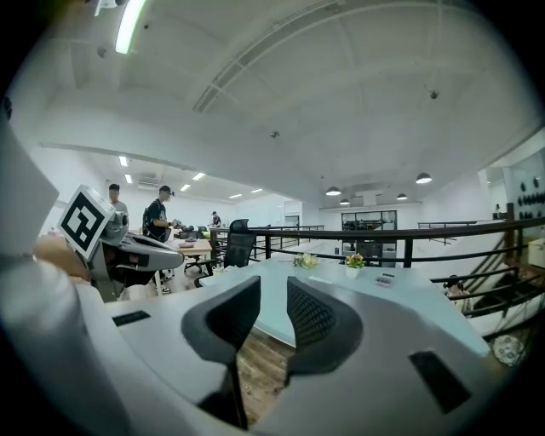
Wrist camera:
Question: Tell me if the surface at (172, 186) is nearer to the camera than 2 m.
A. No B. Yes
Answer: A.

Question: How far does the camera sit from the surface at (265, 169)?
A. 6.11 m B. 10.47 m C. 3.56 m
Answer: C.

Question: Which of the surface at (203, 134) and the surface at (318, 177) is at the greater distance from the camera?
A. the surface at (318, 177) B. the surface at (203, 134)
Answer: A.

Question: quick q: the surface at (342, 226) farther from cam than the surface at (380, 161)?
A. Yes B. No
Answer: A.

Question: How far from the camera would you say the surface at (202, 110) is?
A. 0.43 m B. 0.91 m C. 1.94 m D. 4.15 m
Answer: C.

